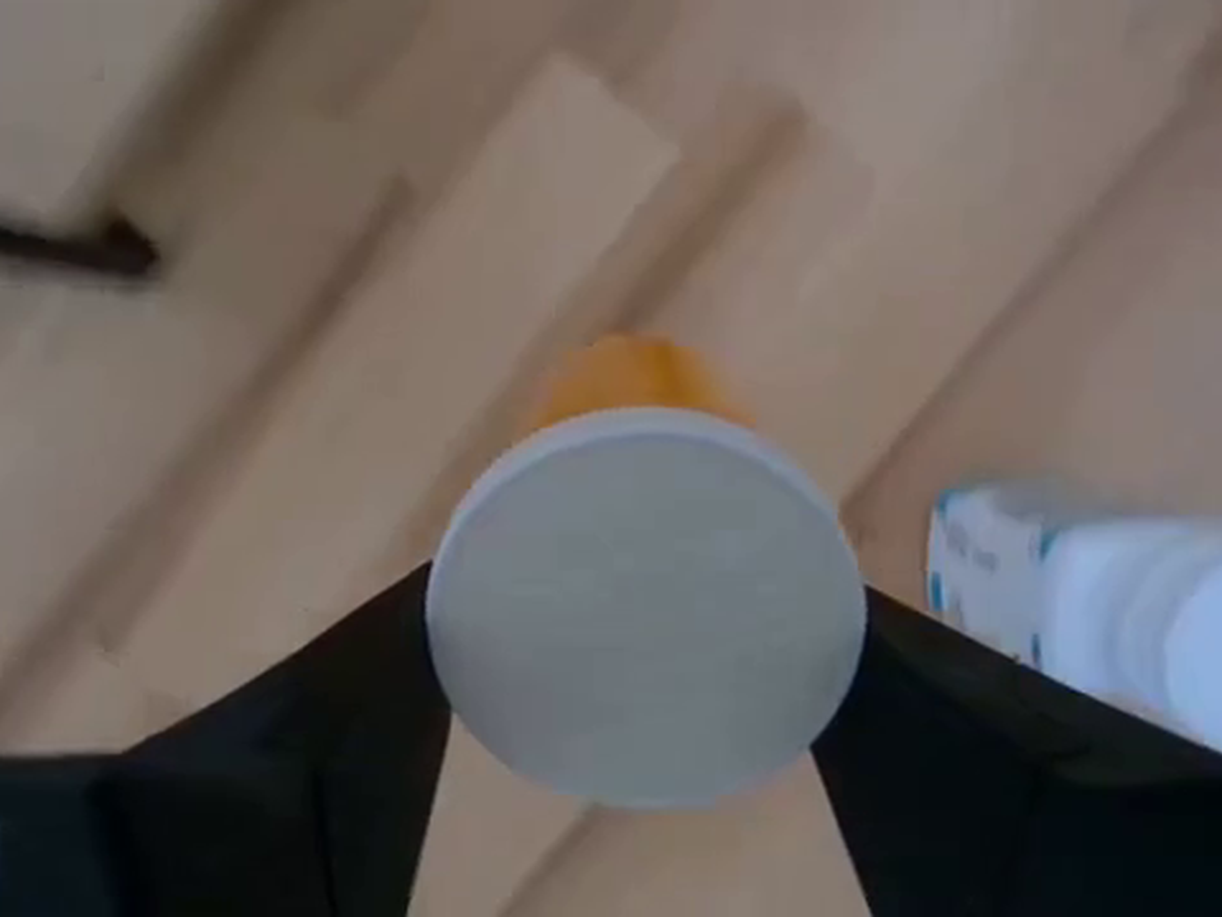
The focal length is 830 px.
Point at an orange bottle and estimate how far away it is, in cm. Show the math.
Position in the image: (647, 612)
Edge pixels: (499, 460), (798, 759)
Span in pixels = √((798 - 499)² + (759 - 460)²) = 423 px
Real span ≈ 4.5 cm
Distance = focal length · real span / span in pixels = 830 · 4.5 / 423 = 8.8 cm
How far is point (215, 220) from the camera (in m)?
0.215
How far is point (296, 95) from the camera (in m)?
0.211
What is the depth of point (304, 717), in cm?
6.5
